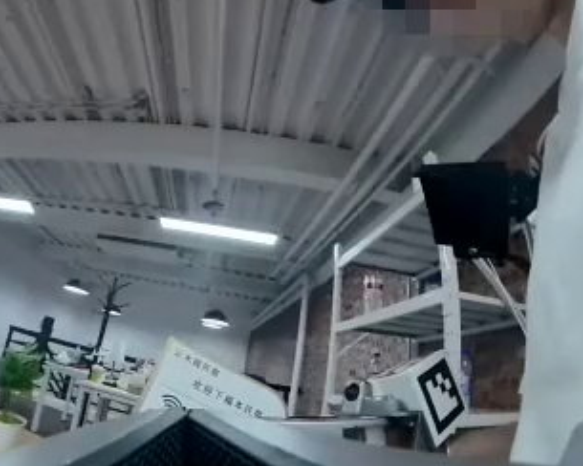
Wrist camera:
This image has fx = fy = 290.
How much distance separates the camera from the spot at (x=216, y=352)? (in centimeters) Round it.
459 centimeters
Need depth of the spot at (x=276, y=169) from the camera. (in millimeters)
2476 millimeters
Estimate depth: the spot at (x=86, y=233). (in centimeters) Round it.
398 centimeters
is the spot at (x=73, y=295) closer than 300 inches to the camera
yep
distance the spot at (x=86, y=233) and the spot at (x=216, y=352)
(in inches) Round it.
122 inches
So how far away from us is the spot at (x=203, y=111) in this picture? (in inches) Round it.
92 inches
